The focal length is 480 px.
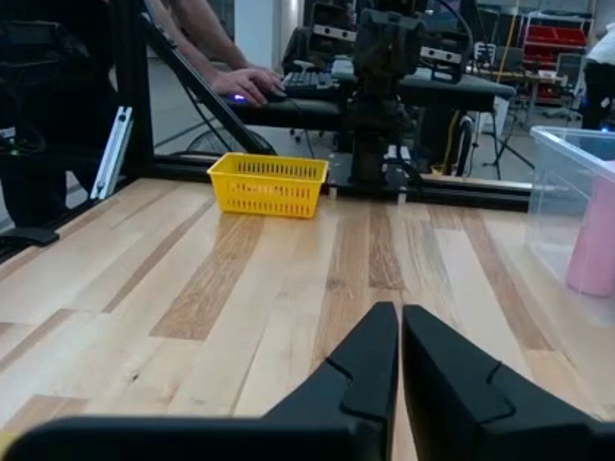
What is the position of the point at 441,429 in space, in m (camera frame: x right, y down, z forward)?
(0.021, 0.032, 0.072)

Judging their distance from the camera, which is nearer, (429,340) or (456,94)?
(429,340)

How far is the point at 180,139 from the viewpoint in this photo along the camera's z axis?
85.1 cm

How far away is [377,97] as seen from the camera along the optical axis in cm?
68.5

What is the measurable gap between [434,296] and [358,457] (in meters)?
0.455

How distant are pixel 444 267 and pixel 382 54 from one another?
0.807ft

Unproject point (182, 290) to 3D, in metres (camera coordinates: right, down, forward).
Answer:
(-0.117, 0.057, 0.463)

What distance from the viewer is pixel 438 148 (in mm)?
1565

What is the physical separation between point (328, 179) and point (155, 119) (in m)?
0.303

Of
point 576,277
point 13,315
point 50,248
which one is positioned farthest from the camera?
point 50,248

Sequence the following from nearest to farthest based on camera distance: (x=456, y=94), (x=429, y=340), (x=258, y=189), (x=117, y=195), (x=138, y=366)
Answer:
(x=429, y=340)
(x=138, y=366)
(x=258, y=189)
(x=117, y=195)
(x=456, y=94)

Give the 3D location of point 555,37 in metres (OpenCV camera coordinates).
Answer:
(2.143, -1.671, 3.919)

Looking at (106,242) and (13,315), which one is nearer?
(13,315)

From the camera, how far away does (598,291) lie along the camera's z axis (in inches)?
16.75

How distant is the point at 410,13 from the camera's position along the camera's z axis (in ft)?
1.818

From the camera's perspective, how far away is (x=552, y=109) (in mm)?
4014

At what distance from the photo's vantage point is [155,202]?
2.227 ft

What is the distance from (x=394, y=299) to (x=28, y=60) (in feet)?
2.263

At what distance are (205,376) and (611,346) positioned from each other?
1.146 feet

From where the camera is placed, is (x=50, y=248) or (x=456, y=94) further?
(x=456, y=94)

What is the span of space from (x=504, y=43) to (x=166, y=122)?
419.5 centimetres

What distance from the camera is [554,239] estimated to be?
526 millimetres

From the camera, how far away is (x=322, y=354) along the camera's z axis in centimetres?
37.7
